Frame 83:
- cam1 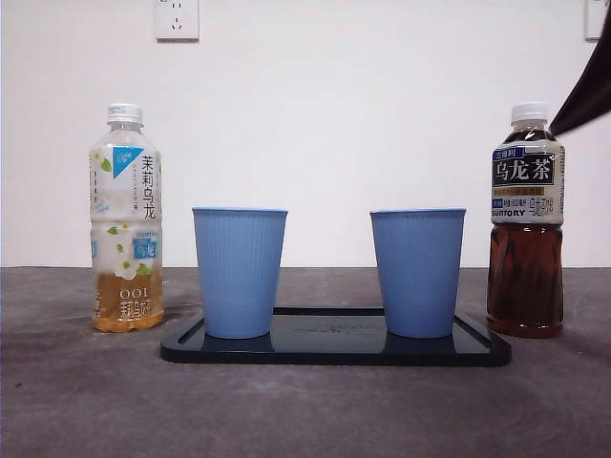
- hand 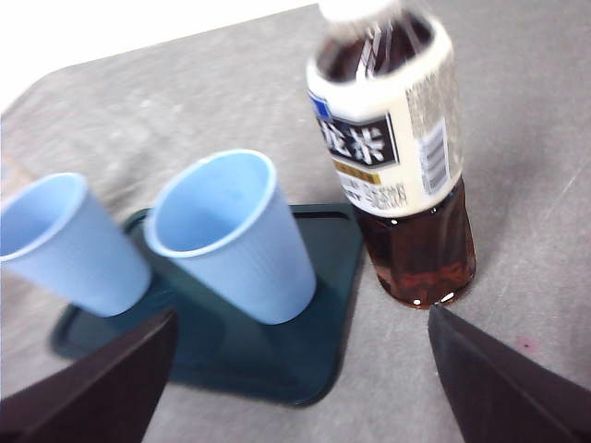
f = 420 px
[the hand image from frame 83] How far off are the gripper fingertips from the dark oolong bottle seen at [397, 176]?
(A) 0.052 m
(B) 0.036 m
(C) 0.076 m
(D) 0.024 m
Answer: (C)
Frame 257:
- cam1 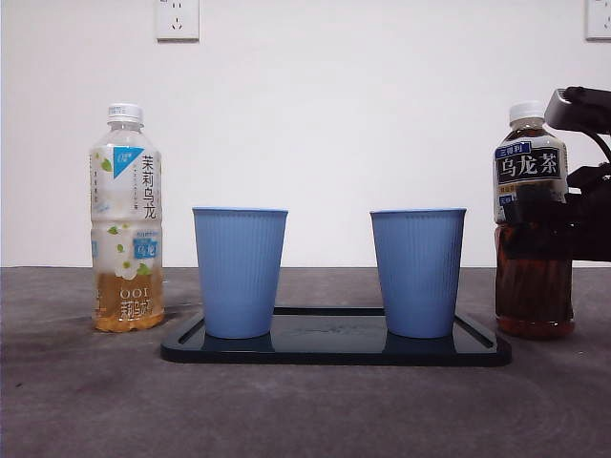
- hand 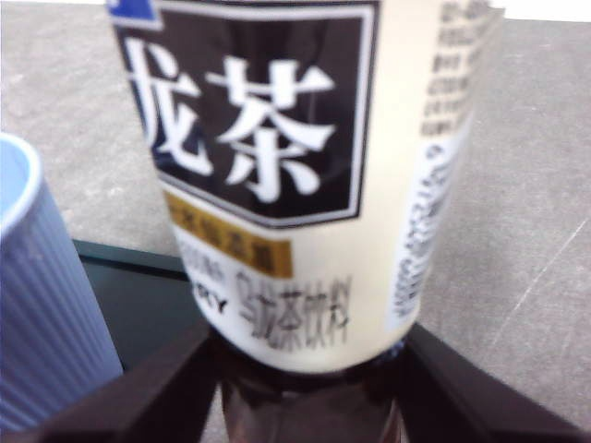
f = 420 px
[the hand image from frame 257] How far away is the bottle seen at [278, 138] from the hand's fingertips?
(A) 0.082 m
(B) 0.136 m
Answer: (A)
